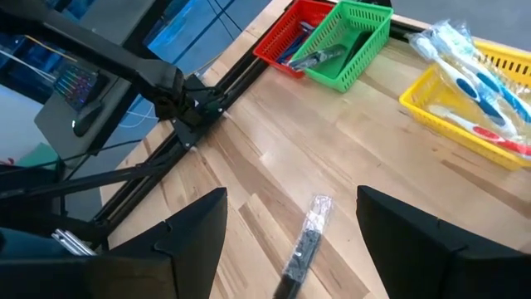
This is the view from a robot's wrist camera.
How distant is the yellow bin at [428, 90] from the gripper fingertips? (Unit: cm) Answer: 33.8 centimeters
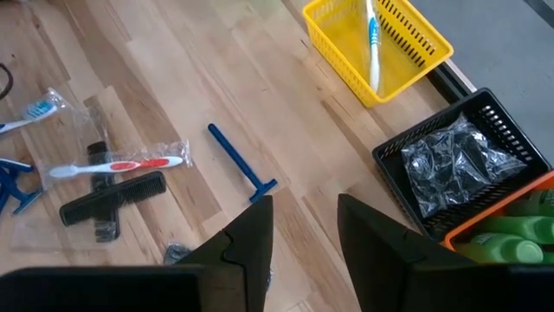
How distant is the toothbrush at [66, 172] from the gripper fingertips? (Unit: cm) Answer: 37.4 centimeters
